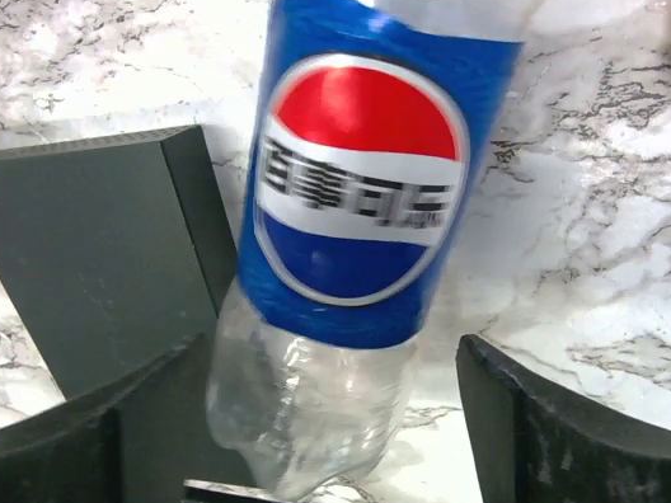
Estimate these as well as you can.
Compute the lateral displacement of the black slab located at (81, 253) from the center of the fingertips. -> 9cm left
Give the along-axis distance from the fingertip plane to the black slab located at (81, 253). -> Approximately 5cm
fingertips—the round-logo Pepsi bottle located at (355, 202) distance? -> Approximately 5cm
